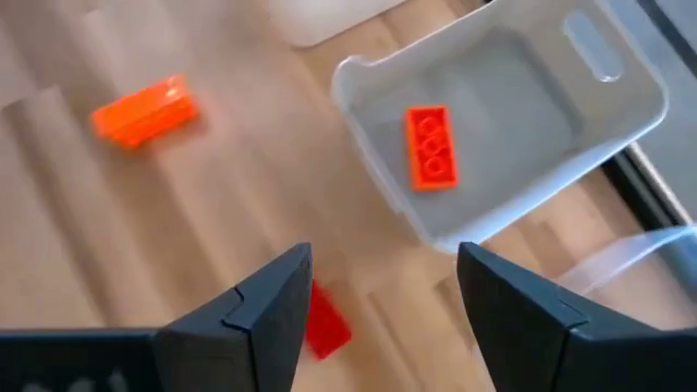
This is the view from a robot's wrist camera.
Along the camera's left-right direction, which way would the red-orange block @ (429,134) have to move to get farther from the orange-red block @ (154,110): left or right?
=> right
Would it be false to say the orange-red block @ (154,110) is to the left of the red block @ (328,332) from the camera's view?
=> no
